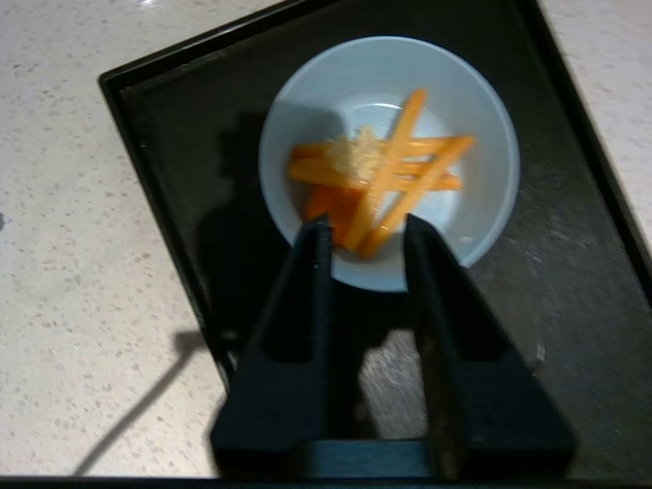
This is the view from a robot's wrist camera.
Query: Is the separation between pixel (85, 191) and the camera under 500 millimeters?
Result: Yes.
Query: From the camera's point of view, is pixel (415, 73) or pixel (332, 32) farther away?
Result: Pixel (332, 32) sits farther back.
Query: Checking: how far is pixel (85, 191) from pixel (115, 302), in millimetres?
Result: Looks like 68 millimeters.
Query: Checking: how far is pixel (101, 147) from my camera right now, in millimetres?
Result: That's 262 millimeters.
Query: For this image, determine the depth of pixel (115, 302). In millimetres, please.
Result: 258 millimeters, roughly.
Query: Is pixel (166, 391) out past 630 millimeters from the camera?
Result: No.
